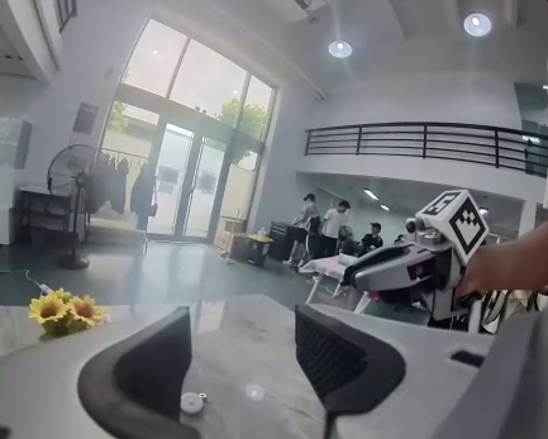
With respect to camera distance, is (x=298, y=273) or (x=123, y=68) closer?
(x=123, y=68)

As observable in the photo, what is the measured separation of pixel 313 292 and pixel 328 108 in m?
5.569

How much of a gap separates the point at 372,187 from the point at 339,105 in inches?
102.67

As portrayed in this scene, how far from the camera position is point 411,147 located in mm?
3738

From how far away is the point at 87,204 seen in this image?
2.055m

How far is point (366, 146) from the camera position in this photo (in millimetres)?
4533

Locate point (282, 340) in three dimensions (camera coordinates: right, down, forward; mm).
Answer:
(43, 443, 635)

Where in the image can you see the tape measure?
[191,405]

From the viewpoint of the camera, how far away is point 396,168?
12.852ft

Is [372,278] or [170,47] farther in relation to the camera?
[170,47]

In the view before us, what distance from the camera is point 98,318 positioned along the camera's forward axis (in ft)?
0.915

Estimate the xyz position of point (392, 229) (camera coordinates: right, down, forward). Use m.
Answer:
(4.017, 0.345, 6.074)

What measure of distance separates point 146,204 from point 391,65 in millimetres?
6692

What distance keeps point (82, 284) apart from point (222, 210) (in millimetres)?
3348

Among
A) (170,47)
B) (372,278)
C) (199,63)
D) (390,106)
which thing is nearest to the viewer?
(372,278)

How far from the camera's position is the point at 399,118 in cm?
397.1

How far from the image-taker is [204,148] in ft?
12.515

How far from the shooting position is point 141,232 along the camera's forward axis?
3.011 meters
